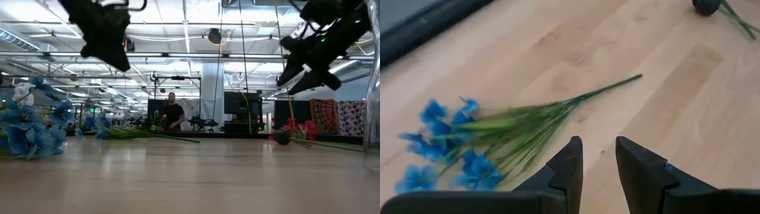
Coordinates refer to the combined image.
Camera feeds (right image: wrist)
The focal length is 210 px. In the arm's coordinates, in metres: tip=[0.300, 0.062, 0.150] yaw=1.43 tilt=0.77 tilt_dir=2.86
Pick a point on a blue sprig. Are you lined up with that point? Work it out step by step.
Blue sprig: at (468, 142)
Going straight down, the gripper lands at: (569, 180)
Gap right in the picture ~ -0.130 m
Gap up in the picture ~ 0.044 m
Picture right, in the arm's axes = (cos(yaw), sin(yaw)) = (cos(1.43), sin(1.43)) = (0.140, 0.990)
Picture up, in the arm's axes = (-sin(yaw), cos(yaw)) = (-0.990, 0.140)
Move = gap right * picture right + gap up * picture up = -0.130 * (0.140, 0.990) + 0.044 * (-0.990, 0.140) = (-0.062, -0.123) m
Target = tip + move = (0.300, 0.062) + (-0.062, -0.123) = (0.238, -0.061) m
Length of the move = sqrt((-0.062)**2 + (-0.123)**2) = 0.138 m
Lined up (within 0.02 m)? 0.138 >= 0.02, so no
